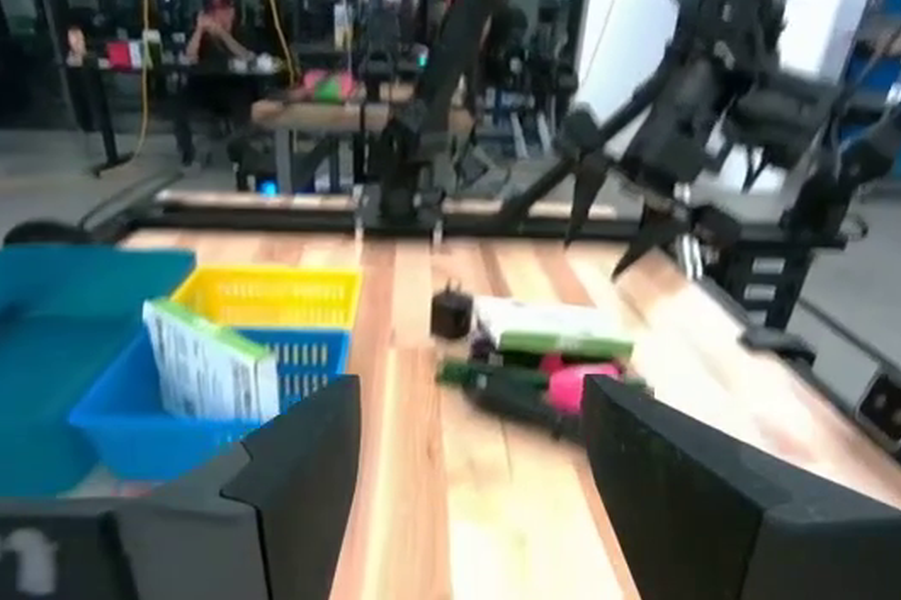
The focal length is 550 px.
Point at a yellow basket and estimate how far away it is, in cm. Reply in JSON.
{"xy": [259, 296], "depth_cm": 51.7}
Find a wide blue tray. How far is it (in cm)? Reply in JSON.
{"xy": [2, 339], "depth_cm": 48.6}
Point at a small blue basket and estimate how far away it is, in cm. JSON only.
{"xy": [153, 444], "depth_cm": 31.9}
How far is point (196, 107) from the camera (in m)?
4.257
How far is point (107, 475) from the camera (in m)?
0.348
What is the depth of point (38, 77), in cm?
428.7
